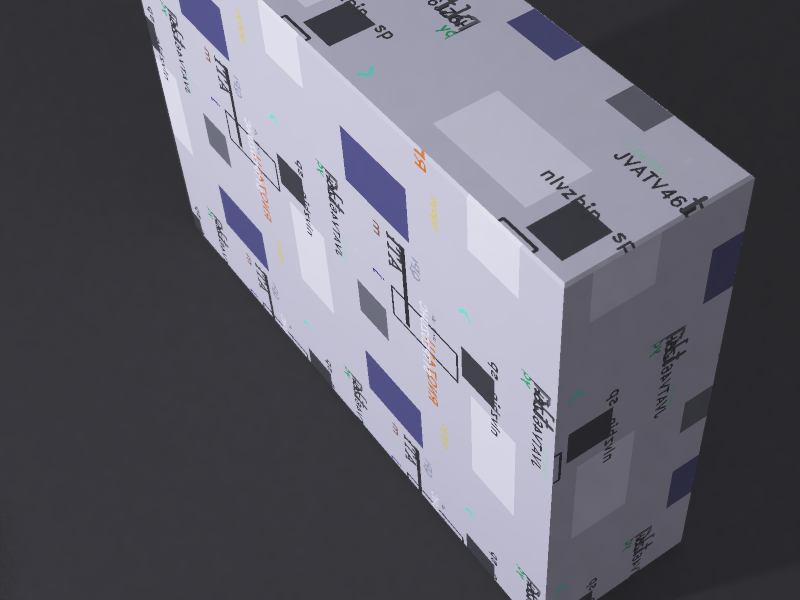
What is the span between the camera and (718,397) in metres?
0.458

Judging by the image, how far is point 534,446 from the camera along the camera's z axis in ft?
1.111

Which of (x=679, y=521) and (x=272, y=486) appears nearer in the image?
(x=679, y=521)

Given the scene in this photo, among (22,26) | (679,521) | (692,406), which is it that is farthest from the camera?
(22,26)

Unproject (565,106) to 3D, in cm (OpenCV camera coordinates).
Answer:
(3.9, -4.6, 32.1)

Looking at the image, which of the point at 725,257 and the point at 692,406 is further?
the point at 692,406

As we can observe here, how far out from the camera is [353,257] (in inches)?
15.21

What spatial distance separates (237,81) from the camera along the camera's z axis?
400mm

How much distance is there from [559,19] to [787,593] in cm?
28.9

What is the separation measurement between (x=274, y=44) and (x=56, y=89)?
25.3 cm

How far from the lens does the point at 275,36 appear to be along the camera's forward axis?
35.6 centimetres

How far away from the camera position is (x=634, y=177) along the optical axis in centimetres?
30.4

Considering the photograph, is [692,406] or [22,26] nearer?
[692,406]

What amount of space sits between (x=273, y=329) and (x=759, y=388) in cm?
17.2

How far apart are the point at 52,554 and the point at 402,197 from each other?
183 millimetres

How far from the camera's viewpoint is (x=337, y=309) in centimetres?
42.2

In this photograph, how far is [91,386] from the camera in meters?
0.476

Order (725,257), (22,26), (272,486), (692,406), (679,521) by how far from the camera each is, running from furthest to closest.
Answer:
1. (22,26)
2. (272,486)
3. (679,521)
4. (692,406)
5. (725,257)

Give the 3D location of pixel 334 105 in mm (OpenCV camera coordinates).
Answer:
(-17, -50, 344)

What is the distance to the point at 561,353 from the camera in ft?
0.987

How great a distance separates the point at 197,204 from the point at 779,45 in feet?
0.854

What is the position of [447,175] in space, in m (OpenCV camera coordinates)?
(0.011, -0.028, 0.308)

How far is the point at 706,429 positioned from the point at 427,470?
9.8 cm
